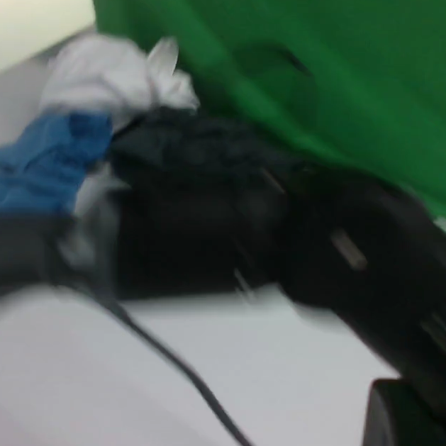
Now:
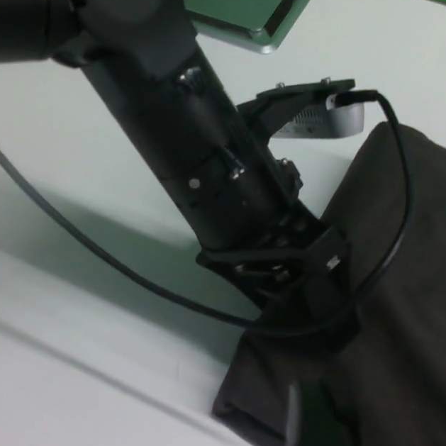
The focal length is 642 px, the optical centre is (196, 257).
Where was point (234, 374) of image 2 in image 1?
out of view
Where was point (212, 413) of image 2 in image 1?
out of view
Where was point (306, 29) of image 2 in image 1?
hidden
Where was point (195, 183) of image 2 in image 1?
moved
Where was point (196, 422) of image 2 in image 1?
out of view
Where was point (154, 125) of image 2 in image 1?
moved
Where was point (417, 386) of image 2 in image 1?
out of view
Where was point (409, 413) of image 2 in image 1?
out of view
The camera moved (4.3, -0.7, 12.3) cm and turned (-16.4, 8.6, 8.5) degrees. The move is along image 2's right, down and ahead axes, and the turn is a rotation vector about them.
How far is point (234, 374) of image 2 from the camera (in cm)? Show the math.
Match in image 1: out of view, so can't triangulate
Depth ≈ 41.3 cm
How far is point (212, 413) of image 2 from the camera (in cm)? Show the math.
Match in image 1: out of view, so can't triangulate
Depth ≈ 41.2 cm
